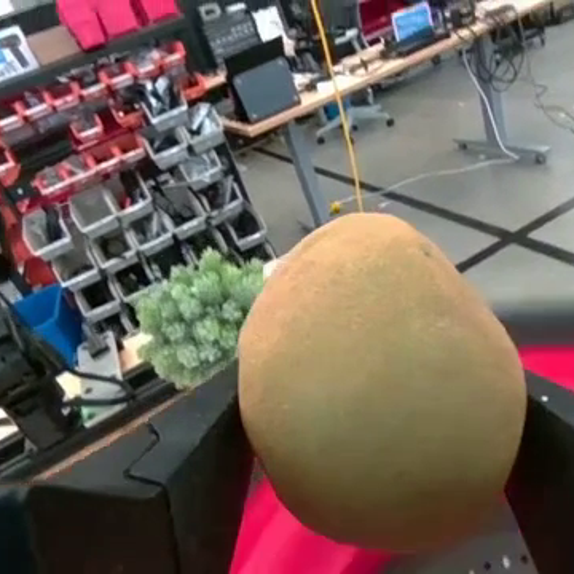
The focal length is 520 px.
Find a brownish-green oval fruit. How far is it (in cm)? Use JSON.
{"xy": [383, 389], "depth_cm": 7.0}
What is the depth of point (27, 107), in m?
1.832
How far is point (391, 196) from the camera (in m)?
3.033
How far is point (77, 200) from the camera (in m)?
1.998
